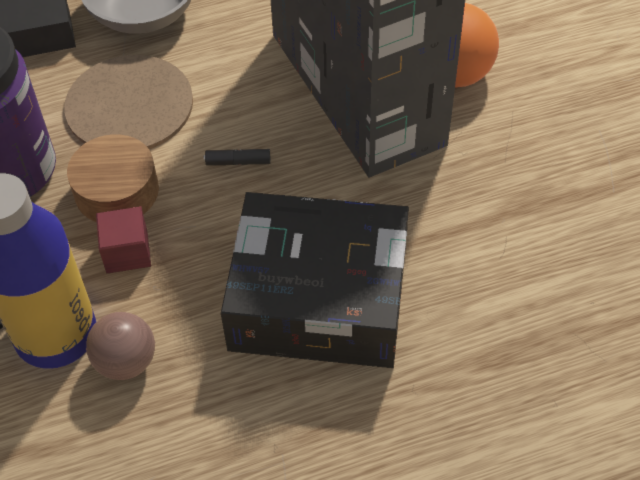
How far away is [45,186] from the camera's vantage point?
73.3 cm

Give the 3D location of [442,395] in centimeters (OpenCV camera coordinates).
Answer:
(7.2, 9.1, 63.8)

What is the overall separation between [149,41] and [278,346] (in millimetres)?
288

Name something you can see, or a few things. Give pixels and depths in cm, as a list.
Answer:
- coaster (129, 100): 77.1 cm
- ball (120, 345): 61.8 cm

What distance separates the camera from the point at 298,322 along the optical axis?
0.618 m

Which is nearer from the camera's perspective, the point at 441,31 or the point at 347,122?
the point at 441,31

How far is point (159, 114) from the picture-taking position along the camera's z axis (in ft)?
2.503

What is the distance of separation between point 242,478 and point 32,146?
253 mm

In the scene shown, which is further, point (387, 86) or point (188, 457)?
point (387, 86)

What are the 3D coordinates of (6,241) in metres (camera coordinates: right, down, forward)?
(-0.162, 0.001, 0.563)

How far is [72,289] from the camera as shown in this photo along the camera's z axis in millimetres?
613

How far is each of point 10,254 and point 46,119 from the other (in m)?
0.223

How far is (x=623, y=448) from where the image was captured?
2.022ft

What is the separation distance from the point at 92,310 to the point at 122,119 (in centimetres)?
16.1

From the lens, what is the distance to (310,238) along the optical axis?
0.648 metres

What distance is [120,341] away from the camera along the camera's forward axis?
2.030 feet

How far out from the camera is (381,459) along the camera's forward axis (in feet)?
2.019

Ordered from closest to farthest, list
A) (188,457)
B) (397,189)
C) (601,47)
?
(188,457)
(397,189)
(601,47)
